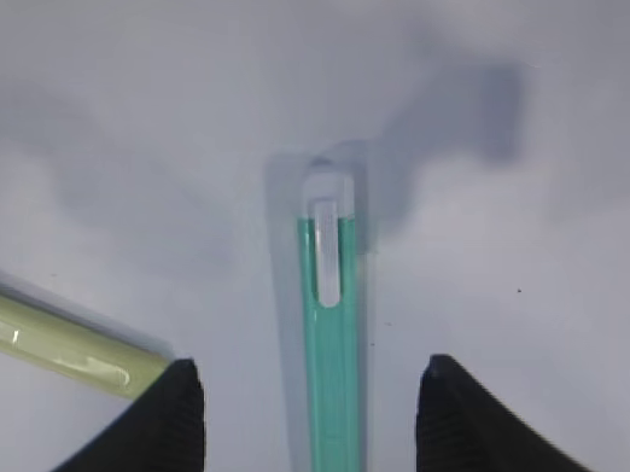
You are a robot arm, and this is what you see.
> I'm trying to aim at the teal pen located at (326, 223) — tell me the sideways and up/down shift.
Right 0.2in, up 0.6in.
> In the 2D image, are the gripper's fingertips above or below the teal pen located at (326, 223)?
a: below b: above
a
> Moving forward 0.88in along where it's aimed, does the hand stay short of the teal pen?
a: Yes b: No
a
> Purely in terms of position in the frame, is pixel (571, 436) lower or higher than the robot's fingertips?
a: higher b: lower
b
